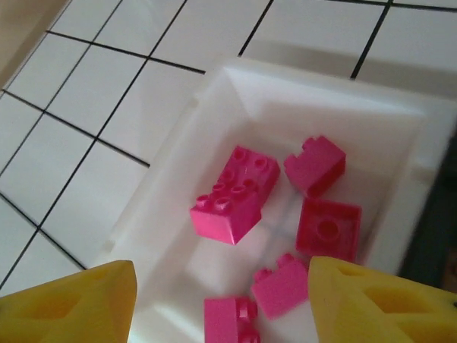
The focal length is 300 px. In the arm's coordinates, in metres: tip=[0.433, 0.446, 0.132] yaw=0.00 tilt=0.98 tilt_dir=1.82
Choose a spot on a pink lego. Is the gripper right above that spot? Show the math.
Pink lego: pixel (278, 290)
Going straight down, the gripper lands at: (270, 290)
Offset right in the image ≈ 0.004 m
Offset up in the image ≈ 0.000 m
Image right, in the arm's axes = (cos(yaw), sin(yaw)) = (cos(0.00), sin(0.00)) = (1.000, 0.000)
Image up, in the arm's axes = (-sin(yaw), cos(yaw)) = (0.000, 1.000)
Move = offset right * image right + offset up * image up = 0.004 * (1.000, 0.000) + 0.000 * (0.000, 1.000) = (0.004, 0.000) m
New position = tip + move = (0.433, 0.446) + (0.004, 0.000) = (0.437, 0.446) m
Distance to move = sqrt(0.004^2 + 0.000^2) = 0.004 m
Lined up (within 0.02 m)? 0.004 < 0.02, so yes
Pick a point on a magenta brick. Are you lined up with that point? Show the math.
Magenta brick: pixel (228, 316)
Going straight down, the gripper lands at: (270, 290)
Offset right in the image ≈ -0.025 m
Offset up in the image ≈ -0.011 m
Image right, in the arm's axes = (cos(yaw), sin(yaw)) = (cos(0.00), sin(0.00)) = (1.000, 0.000)
Image up, in the arm's axes = (-sin(yaw), cos(yaw)) = (0.000, 1.000)
Move = offset right * image right + offset up * image up = -0.025 * (1.000, 0.000) + (-0.011) * (0.000, 1.000) = (-0.025, -0.011) m
New position = tip + move = (0.433, 0.446) + (-0.025, -0.011) = (0.408, 0.435) m
Distance to move = sqrt((-0.025)^2 + (-0.011)^2) = 0.027 m
Lined up (within 0.02 m)? 0.027 >= 0.02, so no
